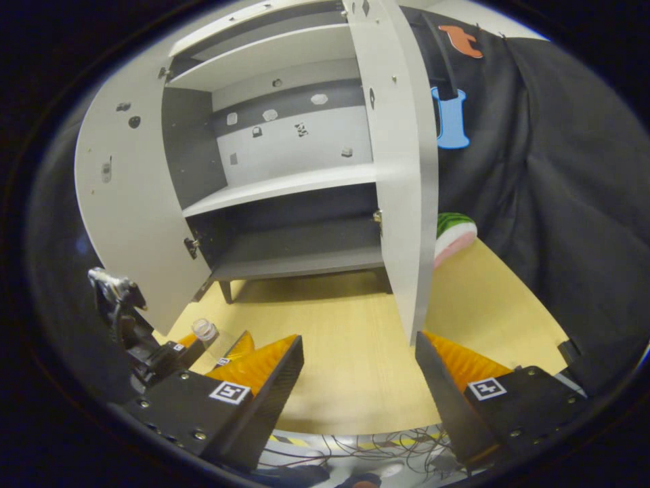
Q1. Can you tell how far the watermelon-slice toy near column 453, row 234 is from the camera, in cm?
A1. 43.5

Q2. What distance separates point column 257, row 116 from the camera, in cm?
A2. 57.9

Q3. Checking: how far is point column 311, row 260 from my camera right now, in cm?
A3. 54.3

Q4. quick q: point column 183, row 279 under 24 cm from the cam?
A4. No

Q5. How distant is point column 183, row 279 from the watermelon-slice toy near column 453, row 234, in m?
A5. 0.664

